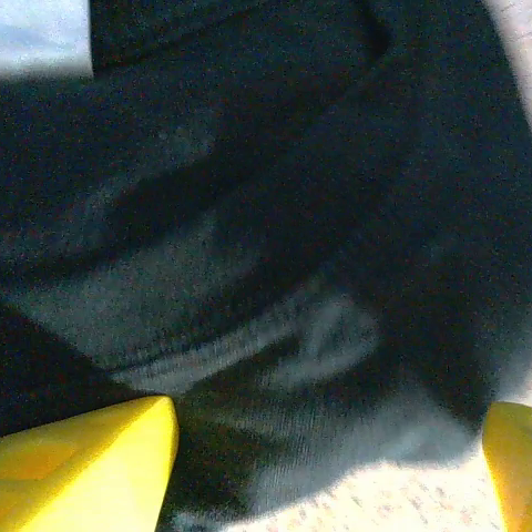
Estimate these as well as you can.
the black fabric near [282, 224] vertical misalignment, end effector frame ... 0.036 meters up.
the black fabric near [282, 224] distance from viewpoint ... 0.100 meters.
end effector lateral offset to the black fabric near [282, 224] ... 0.011 meters to the left.
